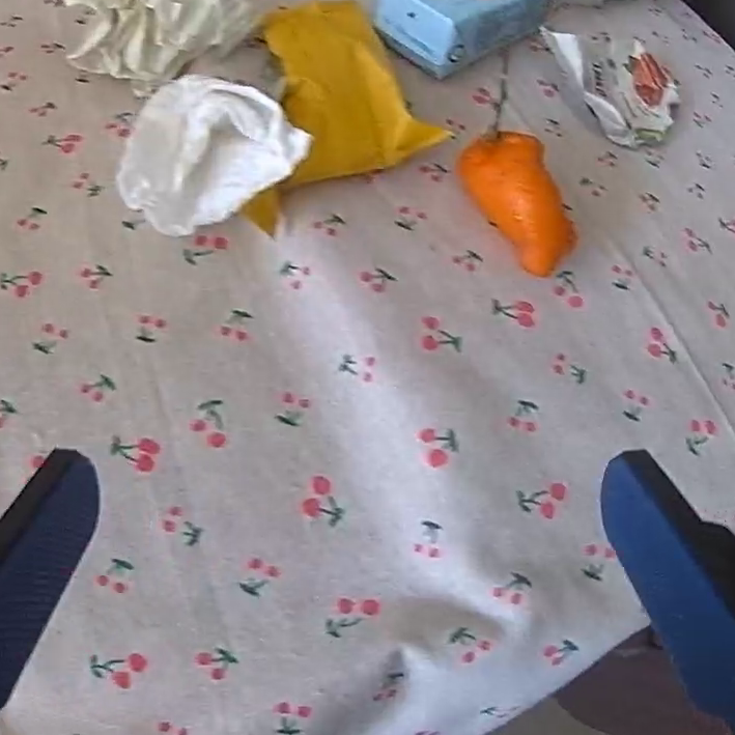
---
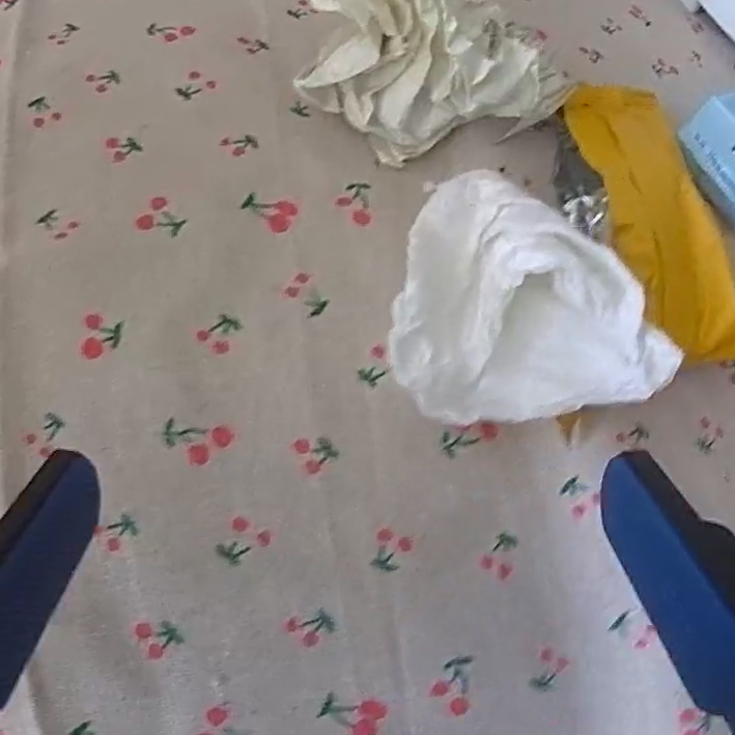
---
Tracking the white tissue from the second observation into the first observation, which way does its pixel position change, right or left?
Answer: left
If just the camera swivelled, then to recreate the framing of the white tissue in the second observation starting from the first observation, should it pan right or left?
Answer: left
